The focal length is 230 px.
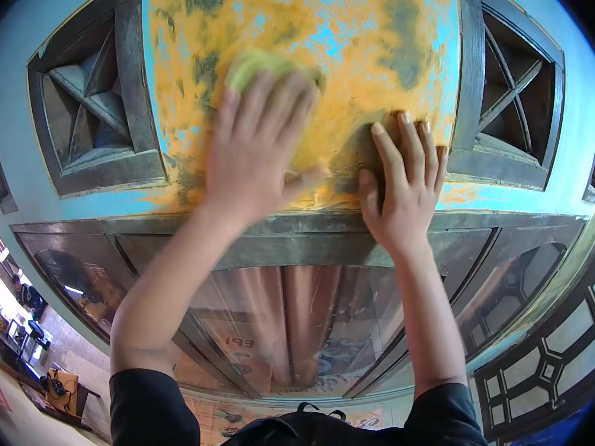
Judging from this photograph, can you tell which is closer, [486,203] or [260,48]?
[260,48]

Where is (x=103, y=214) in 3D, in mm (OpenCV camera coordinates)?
(-332, -16, 289)

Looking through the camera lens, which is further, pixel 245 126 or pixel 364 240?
pixel 364 240

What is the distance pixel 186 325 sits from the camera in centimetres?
51.5

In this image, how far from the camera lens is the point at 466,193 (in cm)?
26.9

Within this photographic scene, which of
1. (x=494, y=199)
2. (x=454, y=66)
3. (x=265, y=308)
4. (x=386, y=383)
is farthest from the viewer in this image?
(x=386, y=383)

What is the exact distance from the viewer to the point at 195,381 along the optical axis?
1.588m

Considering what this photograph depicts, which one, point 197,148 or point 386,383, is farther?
point 386,383

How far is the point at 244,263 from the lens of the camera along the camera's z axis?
0.366m

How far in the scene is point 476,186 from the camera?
0.860ft

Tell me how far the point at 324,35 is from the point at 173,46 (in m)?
0.155

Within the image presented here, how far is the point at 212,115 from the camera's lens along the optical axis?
207mm

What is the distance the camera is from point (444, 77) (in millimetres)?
176

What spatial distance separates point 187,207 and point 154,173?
0.067 m

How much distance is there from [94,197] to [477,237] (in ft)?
2.273

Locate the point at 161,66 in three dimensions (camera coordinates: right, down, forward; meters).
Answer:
(-0.144, -0.171, 0.171)

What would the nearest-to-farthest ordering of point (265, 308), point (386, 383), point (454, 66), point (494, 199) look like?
point (454, 66)
point (494, 199)
point (265, 308)
point (386, 383)

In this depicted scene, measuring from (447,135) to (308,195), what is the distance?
194 mm

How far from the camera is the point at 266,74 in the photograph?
185 millimetres

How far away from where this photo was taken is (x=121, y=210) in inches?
11.25

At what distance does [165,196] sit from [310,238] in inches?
8.46

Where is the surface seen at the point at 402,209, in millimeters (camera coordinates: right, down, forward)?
(116, -15, 235)

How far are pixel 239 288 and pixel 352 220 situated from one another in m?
0.508
